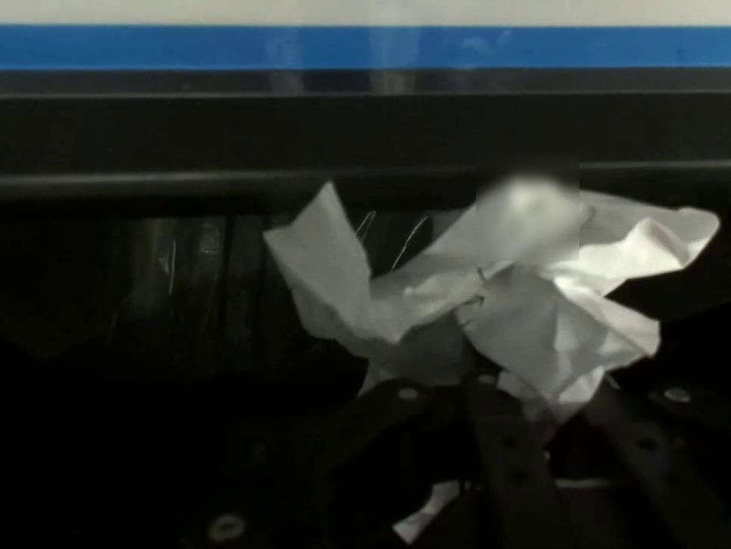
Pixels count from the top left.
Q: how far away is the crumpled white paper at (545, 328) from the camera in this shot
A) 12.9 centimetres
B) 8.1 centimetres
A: A
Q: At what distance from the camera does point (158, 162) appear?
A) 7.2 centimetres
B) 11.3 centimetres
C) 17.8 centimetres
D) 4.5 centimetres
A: B
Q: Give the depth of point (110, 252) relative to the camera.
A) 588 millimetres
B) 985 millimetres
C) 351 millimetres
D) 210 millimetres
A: C
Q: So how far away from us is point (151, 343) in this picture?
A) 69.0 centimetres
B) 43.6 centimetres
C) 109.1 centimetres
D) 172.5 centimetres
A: B
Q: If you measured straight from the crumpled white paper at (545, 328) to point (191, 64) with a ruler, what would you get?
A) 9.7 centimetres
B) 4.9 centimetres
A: A
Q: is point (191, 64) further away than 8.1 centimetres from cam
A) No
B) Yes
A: B
